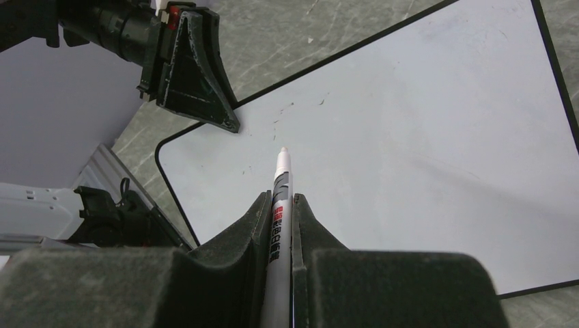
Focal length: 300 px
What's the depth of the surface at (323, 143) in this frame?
32.1 cm
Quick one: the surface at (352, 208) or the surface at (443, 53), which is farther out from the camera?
the surface at (352, 208)
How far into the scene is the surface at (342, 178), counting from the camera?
32.6 cm
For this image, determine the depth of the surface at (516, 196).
28.4 cm
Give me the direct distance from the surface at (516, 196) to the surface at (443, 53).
15.5 cm
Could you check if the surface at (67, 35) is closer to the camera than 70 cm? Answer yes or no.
yes
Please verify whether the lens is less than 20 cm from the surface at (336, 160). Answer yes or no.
no
